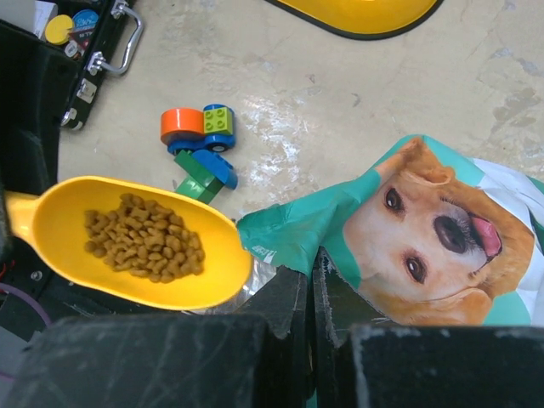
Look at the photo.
What is the depth value of point (0, 274), in centimetres? 55.3 cm
From where this photo was taken, how far away is point (55, 314), in centimetres? 52.6 cm
Let me know the depth of point (323, 254). Report lengths in centimetres. 13.4 cm
i need the depth for point (195, 214)
Report lengths in centimetres. 19.5 cm
Tell me if point (348, 326) is beyond 4 cm from the camera. True or false? true
How far from the camera would you say point (309, 85) is, in centimetres? 50.3 cm
